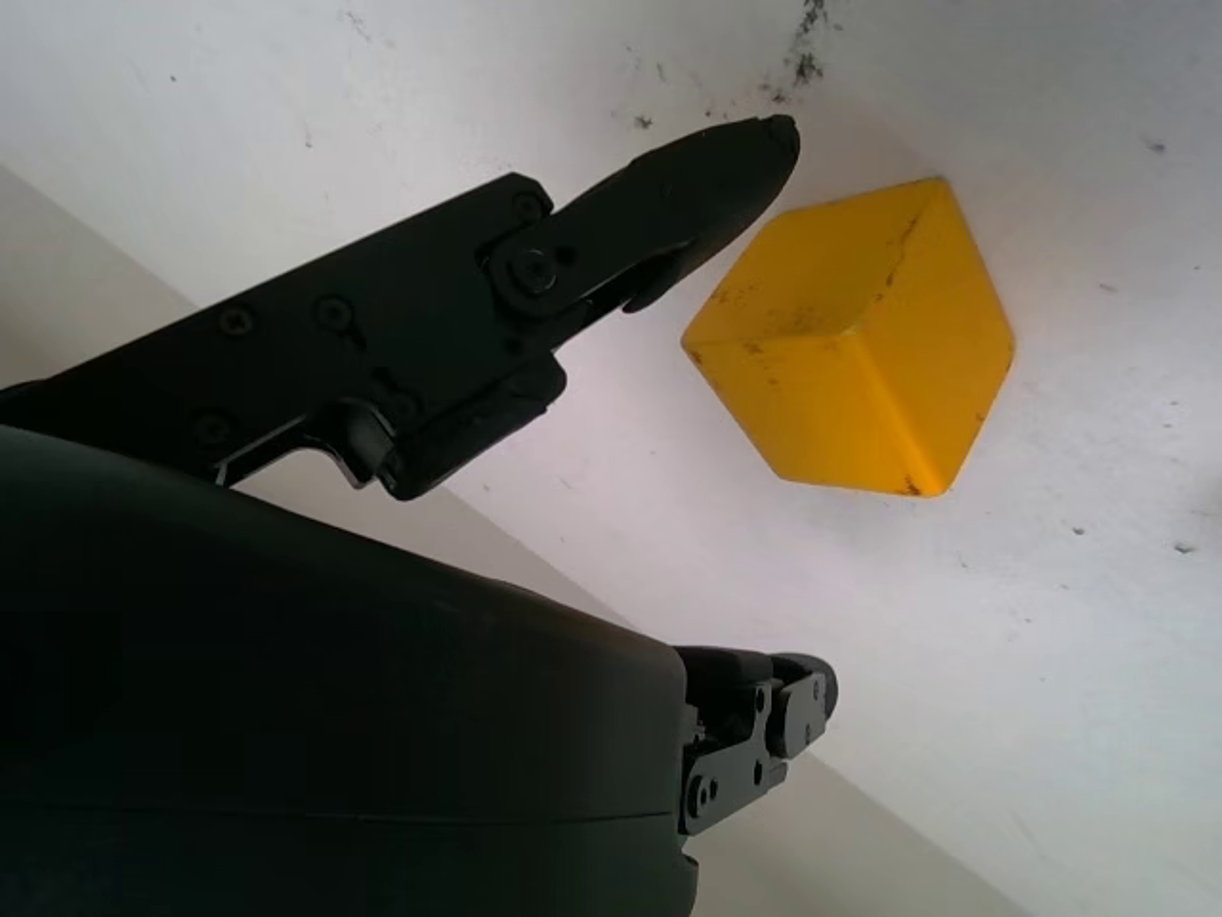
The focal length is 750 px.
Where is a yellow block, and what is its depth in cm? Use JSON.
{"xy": [856, 344], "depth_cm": 13.4}
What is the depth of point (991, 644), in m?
0.302
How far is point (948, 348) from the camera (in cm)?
15.2
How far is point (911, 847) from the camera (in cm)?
110.9
